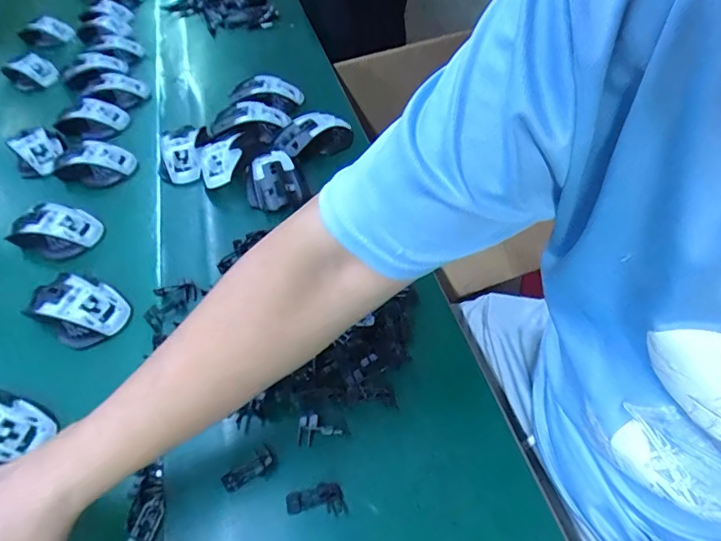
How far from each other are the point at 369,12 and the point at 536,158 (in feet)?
3.013

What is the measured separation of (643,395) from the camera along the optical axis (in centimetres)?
33.3

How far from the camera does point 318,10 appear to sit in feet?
3.122

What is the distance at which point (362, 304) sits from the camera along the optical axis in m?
0.313

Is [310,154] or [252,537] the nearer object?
[252,537]

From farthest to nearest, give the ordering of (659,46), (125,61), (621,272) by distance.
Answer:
(125,61) → (621,272) → (659,46)

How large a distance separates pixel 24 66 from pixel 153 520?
0.969 meters

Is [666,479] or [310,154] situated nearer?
[666,479]

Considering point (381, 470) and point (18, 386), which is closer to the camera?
point (381, 470)

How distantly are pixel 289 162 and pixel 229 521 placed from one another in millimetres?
415

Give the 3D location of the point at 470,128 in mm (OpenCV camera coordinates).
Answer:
(57, -74, 237)

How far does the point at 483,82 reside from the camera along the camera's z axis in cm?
23.2

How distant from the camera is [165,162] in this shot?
62.4cm

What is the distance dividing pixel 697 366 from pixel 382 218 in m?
0.197

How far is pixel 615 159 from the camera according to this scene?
0.765 feet

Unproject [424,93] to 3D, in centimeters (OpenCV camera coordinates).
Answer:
(3.7, -10.3, 26.5)

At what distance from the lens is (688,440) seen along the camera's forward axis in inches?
12.17

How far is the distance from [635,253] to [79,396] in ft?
4.460

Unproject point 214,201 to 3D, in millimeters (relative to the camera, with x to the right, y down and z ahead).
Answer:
(-191, -91, 598)

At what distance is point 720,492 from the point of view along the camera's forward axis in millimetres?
289

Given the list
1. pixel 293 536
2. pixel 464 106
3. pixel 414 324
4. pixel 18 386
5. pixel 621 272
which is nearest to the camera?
pixel 464 106

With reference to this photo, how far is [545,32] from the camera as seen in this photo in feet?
0.686

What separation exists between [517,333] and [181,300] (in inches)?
14.93
